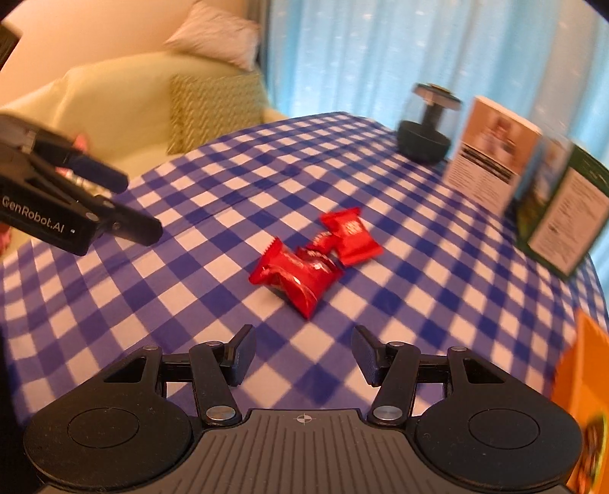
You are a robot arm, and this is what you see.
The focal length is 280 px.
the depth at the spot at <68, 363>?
167 mm or so.
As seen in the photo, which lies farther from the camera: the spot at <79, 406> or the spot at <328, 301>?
I'd go with the spot at <328, 301>.
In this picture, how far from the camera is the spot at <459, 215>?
402 mm from the camera.
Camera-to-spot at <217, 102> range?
The spot at <217, 102> sits about 1019 mm away.
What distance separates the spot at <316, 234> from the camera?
Approximately 319 mm.
